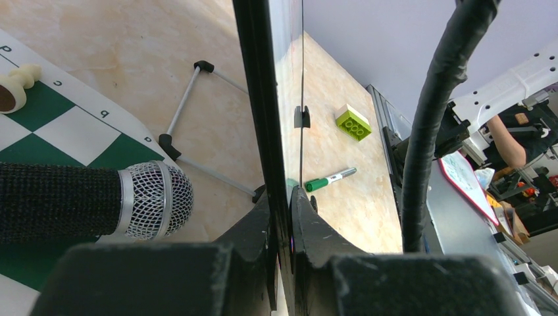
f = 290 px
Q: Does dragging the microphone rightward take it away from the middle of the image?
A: no
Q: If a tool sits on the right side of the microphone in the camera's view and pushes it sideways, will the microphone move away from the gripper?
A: yes
